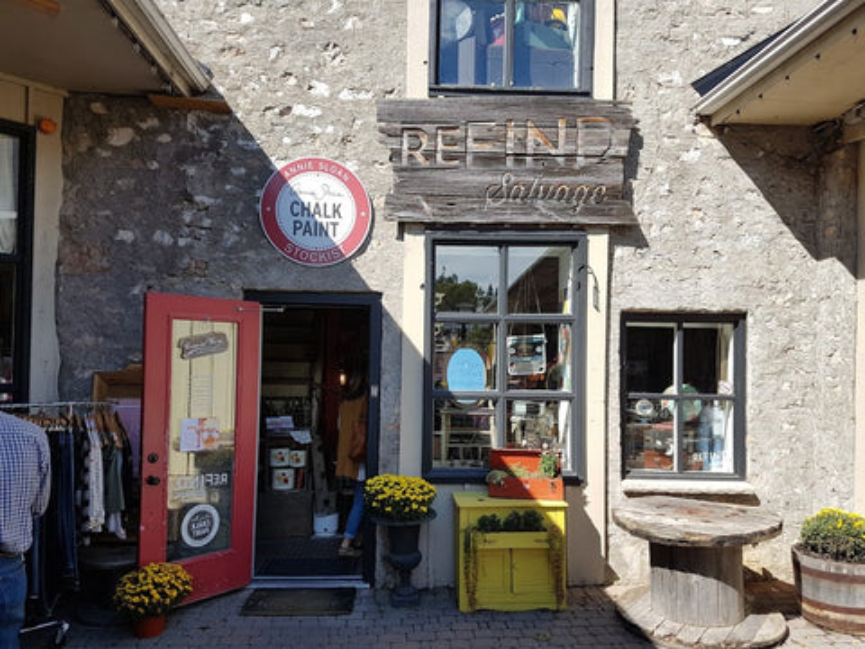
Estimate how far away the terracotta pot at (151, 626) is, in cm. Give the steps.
Edges: (133, 626), (165, 626)
True size ≈ 20.7 cm
Size in the image = 165 - 133 = 32 px
Focal length ≈ 670 px
Distance from the camera = focal length · true size / size in the image = 670 · 20.7 / 32 = 433.4 cm
